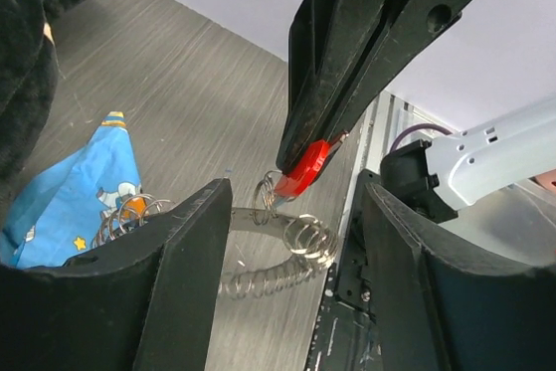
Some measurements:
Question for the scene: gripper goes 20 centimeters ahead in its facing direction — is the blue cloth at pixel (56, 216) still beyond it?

No.

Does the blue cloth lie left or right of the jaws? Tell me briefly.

My answer: left.

